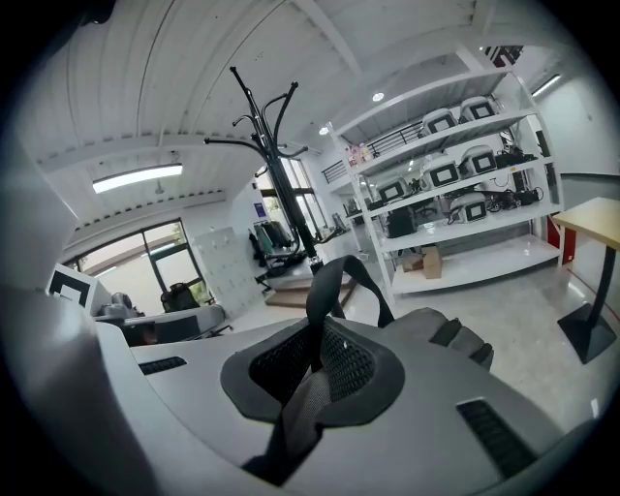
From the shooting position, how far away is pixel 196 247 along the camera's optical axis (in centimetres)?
233.0

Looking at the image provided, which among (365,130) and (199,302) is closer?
(365,130)

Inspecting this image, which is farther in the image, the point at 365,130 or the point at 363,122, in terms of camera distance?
the point at 365,130

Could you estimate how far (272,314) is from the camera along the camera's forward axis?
2292mm

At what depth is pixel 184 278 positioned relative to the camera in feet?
8.36

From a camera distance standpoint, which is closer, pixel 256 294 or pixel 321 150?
pixel 256 294

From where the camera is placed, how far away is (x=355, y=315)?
1535mm

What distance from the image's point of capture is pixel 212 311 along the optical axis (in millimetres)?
128

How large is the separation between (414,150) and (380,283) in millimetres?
1638

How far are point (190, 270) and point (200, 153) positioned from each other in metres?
2.46

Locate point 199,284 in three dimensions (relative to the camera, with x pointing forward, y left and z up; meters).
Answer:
(2.757, 2.702, -0.835)

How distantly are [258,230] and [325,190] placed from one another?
16.022 ft

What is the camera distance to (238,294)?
2.80m

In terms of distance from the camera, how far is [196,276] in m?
2.76

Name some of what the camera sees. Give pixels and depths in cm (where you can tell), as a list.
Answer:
- black top handle (336, 281)
- rack (275, 174): 42.9 cm

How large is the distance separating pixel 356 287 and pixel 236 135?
294.8 cm

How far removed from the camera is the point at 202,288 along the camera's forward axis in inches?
110.40

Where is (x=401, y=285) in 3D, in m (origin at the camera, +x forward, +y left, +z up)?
(1.385, -0.878, -0.393)
